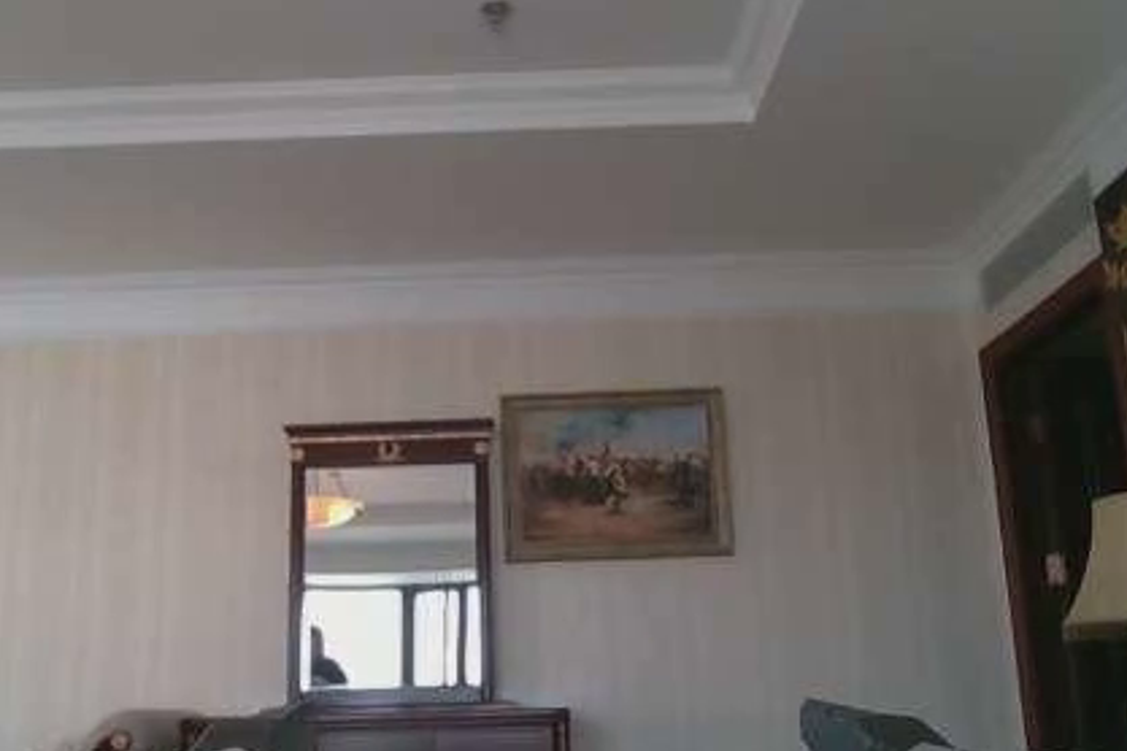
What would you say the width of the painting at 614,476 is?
Roughly 79 cm.
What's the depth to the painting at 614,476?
The camera is 384 cm from the painting at 614,476.
